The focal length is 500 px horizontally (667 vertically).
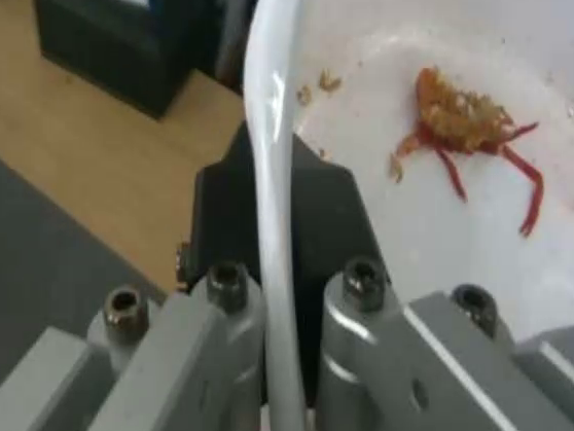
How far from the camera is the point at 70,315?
49.6cm

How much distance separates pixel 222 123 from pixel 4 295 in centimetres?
32.0

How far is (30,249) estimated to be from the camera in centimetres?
52.0

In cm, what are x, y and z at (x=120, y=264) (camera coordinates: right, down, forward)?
(-18.4, 4.1, 53.8)

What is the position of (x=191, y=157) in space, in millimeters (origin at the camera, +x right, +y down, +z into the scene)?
(-124, -56, 638)

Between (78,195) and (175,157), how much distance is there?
127 millimetres

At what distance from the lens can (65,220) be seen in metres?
0.547

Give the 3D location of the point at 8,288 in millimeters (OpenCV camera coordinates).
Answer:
(-289, 58, 493)

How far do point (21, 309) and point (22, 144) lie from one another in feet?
0.588

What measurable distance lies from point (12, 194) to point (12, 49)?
207 mm

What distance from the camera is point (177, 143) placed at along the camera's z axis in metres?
0.645

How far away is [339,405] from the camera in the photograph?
0.324 ft

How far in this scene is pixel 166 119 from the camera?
2.169 feet

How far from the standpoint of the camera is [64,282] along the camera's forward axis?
51.2cm

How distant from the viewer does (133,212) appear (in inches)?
22.68

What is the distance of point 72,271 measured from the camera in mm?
521
